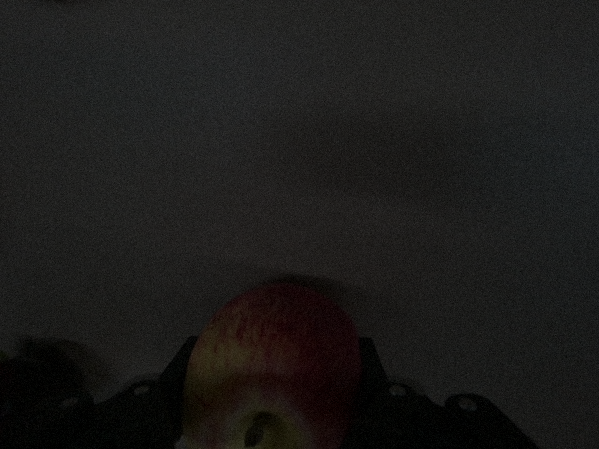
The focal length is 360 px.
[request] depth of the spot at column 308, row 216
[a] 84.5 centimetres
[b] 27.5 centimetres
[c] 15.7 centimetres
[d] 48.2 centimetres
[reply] c
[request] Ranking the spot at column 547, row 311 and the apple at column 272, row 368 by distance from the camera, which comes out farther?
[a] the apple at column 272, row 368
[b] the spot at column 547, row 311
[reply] b
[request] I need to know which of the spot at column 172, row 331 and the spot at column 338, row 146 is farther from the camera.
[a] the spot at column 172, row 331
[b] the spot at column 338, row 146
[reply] a
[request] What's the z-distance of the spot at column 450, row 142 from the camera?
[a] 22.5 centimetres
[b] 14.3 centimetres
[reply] b
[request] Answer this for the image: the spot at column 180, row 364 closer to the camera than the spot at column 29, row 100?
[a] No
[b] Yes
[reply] b
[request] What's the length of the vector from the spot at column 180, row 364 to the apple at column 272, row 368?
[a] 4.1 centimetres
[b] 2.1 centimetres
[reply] a
